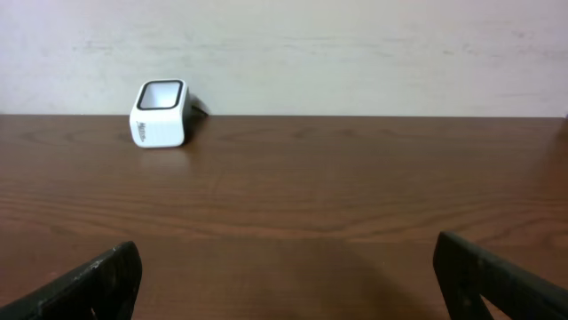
farther from camera (the spot at (521,67) vs the spot at (549,235)): The spot at (521,67).
point-to-point distance the spot at (531,104)–the spot at (521,67): 9 centimeters.
the spot at (145,218) depth: 35 centimeters.
measured depth of the spot at (236,258): 30 centimeters.
distance from camera to the spot at (484,59): 53 centimeters.
